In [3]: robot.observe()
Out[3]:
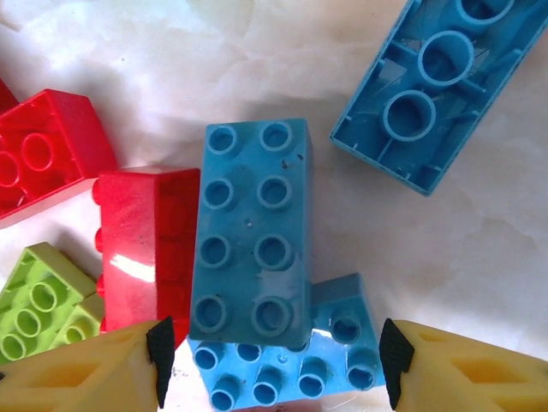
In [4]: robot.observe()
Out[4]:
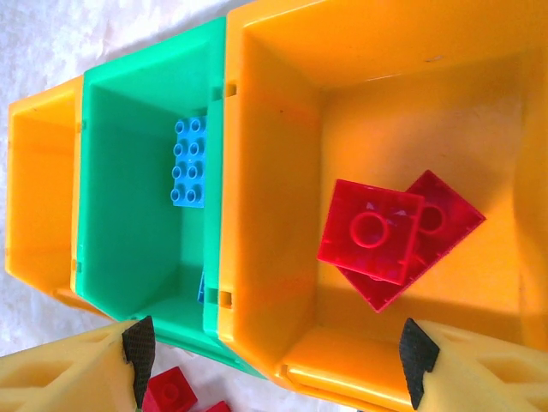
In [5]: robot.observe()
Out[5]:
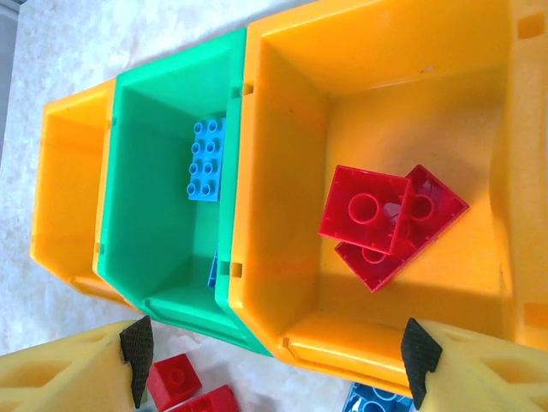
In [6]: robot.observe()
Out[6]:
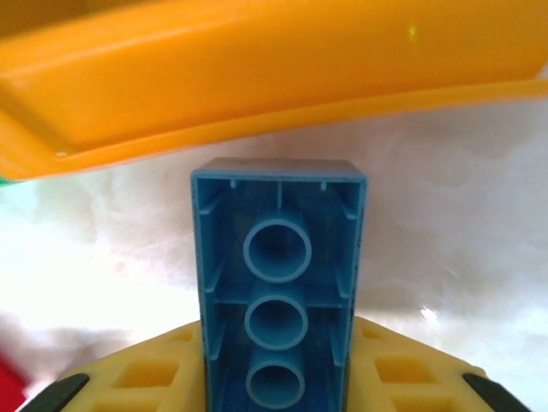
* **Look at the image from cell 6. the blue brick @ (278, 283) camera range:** 0.076 m
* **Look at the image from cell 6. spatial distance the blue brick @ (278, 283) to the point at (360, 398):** 0.028 m
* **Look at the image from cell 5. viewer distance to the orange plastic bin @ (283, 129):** 0.181 m
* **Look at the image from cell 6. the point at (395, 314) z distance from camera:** 0.104 m
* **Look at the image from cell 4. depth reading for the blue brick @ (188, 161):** 0.239 m
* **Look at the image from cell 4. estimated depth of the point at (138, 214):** 0.231 m
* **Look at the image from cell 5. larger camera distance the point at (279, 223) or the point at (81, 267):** The point at (81, 267)
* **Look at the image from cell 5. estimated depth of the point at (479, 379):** 0.062 m
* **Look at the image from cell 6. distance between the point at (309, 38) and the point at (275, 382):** 0.076 m
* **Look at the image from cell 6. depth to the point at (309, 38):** 0.049 m
